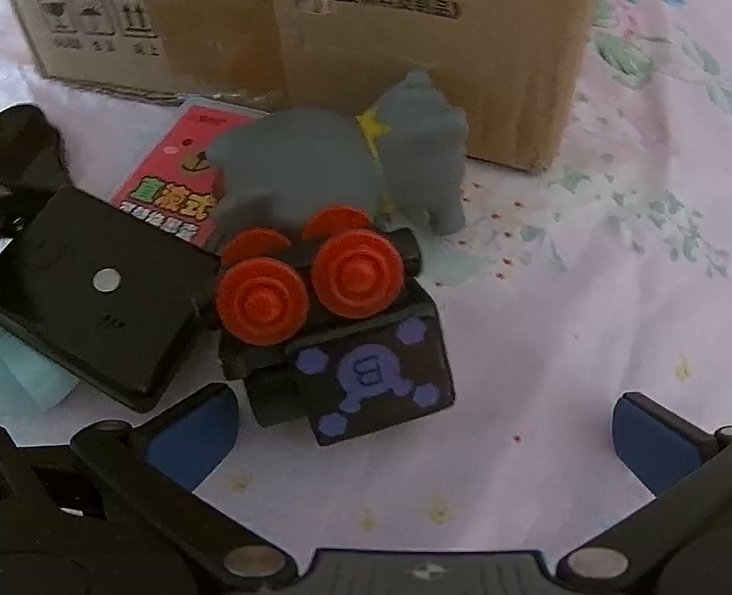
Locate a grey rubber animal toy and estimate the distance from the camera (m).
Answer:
(346,169), 0.152 m

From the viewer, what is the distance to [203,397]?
0.122m

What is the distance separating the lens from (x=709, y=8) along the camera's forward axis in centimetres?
26.6

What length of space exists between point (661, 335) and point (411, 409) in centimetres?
8.7

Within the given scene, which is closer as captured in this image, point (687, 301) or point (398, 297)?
point (398, 297)

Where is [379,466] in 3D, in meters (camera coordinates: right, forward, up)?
(0.003, 0.145, -0.043)

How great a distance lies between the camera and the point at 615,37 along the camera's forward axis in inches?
9.64

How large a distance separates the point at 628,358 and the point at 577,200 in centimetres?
6.1

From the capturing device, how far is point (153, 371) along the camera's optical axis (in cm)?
13.9

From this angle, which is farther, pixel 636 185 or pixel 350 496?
pixel 636 185

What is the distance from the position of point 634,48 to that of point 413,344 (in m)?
0.214

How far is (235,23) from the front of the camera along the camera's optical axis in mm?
180

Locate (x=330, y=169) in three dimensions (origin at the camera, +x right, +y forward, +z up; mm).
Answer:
(-10, 151, 33)

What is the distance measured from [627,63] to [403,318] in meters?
0.197

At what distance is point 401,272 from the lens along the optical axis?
0.114 meters

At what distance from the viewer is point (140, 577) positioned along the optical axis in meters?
0.054

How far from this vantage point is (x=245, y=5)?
0.172m

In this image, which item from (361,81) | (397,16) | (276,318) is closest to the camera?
(276,318)
